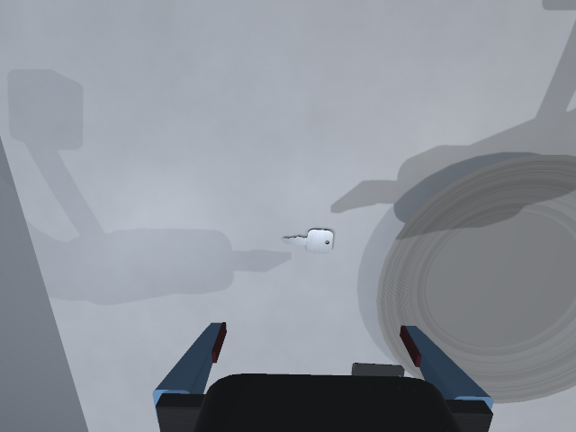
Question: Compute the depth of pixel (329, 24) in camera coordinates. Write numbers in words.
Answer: twenty-one centimetres

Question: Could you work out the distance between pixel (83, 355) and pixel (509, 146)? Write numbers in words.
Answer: forty-six centimetres

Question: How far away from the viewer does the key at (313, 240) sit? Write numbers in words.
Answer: twenty-five centimetres

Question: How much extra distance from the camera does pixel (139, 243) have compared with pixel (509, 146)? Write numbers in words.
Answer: four centimetres

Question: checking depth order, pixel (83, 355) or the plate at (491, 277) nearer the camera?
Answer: the plate at (491, 277)

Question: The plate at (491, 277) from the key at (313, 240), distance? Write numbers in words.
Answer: seventeen centimetres

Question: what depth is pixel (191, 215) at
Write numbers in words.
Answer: twenty-six centimetres

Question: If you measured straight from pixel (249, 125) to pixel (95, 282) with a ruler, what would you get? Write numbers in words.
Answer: twenty-two centimetres

